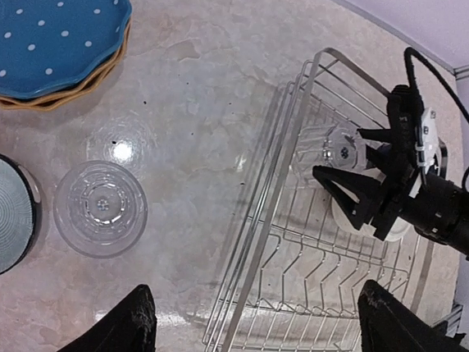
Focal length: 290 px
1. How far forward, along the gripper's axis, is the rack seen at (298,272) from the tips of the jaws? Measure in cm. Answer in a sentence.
The remaining forward travel before the fingers are even with the rack seen at (298,272) is 22 cm.
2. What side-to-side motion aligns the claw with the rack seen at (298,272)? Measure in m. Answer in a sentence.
The side offset from the fingertips to the rack seen at (298,272) works out to 0.07 m right.
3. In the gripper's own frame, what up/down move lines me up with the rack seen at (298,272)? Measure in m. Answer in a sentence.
In the gripper's frame, the vertical correction needed to align with the rack seen at (298,272) is 0.24 m down.
